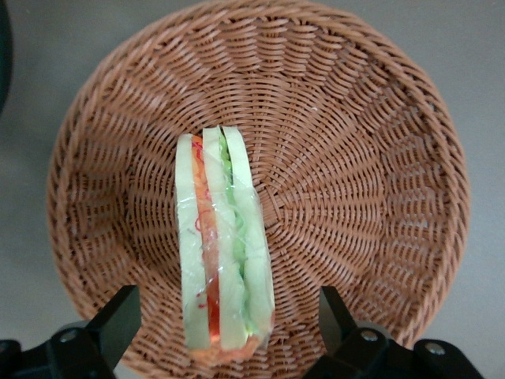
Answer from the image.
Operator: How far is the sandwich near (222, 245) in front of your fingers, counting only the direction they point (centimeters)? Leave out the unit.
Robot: 1.0
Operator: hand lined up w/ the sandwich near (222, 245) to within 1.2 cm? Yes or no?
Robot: No.
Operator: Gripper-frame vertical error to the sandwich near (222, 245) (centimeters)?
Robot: up 2.2
